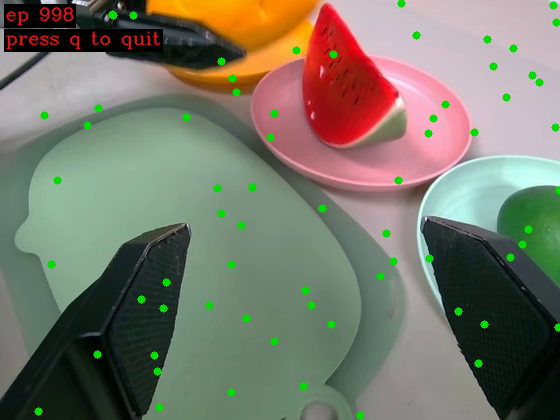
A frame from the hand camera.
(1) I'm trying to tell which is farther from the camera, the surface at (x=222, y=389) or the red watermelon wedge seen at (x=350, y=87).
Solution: the red watermelon wedge seen at (x=350, y=87)
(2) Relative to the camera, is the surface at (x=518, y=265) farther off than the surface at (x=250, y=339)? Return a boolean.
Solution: false
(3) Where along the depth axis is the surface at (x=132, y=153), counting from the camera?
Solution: roughly 0.296 meters
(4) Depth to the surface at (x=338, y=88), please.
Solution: roughly 0.284 meters
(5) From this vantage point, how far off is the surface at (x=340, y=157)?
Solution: roughly 0.290 meters
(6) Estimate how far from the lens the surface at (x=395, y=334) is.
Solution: roughly 0.202 meters
